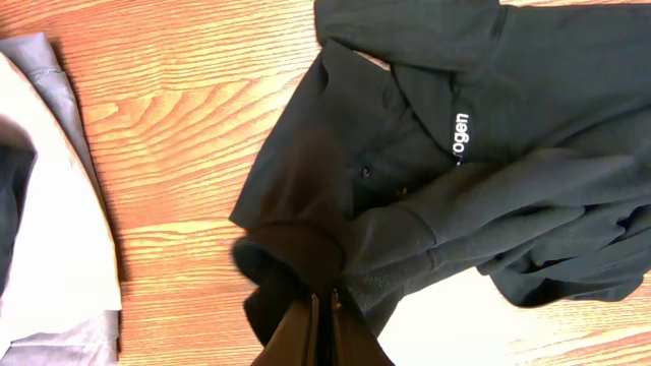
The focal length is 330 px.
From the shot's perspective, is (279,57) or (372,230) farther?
(279,57)

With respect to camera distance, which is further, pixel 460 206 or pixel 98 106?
pixel 98 106

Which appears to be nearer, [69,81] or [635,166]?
[635,166]

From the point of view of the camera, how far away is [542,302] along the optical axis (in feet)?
0.977

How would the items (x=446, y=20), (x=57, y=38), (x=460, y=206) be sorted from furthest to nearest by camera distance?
(x=57, y=38)
(x=446, y=20)
(x=460, y=206)

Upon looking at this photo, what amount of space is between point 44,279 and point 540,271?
1.397ft

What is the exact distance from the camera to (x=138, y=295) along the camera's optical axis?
1.103 feet

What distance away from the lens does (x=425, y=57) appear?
0.276 meters

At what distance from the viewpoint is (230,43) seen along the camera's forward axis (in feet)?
0.977

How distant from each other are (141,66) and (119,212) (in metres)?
0.143

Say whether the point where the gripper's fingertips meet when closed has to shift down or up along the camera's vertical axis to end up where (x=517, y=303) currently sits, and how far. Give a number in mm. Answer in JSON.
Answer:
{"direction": "down", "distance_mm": 79}

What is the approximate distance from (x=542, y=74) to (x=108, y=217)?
42.2cm

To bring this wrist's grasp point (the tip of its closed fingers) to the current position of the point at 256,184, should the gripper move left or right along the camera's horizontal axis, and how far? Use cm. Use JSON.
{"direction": "left", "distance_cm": 6.4}

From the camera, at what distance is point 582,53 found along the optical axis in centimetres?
27.4

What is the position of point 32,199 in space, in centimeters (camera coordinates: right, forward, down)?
(-24.3, 27.0, 1.3)

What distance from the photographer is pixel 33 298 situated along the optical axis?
10.81 inches

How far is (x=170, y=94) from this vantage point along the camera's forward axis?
1.007 ft

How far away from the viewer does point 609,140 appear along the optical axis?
271 mm

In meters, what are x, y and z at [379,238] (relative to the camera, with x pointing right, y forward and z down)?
(0.040, 0.246, 0.040)

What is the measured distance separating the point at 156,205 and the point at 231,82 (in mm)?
141

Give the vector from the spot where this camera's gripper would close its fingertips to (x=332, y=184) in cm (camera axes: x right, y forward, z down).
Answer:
(0.5, 16.7, -3.3)

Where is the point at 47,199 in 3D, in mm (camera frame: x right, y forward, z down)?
(-234, 274, 13)

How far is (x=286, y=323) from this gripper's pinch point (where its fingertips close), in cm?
2.8

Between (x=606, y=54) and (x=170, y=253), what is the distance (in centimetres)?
43.1

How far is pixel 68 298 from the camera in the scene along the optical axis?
282 mm

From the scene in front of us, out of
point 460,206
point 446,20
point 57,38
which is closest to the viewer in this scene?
point 460,206

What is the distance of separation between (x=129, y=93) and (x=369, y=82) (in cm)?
22.4
